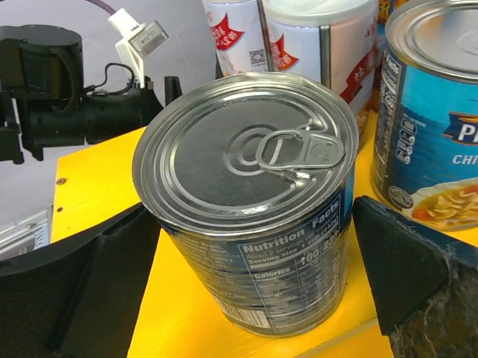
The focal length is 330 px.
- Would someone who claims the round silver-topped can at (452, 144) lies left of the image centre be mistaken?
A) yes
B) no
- A
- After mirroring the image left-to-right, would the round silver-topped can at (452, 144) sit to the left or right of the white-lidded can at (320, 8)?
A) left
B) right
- A
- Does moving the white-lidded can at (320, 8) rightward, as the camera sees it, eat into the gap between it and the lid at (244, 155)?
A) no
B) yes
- A
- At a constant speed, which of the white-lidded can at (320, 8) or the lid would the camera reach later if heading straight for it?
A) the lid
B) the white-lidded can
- B
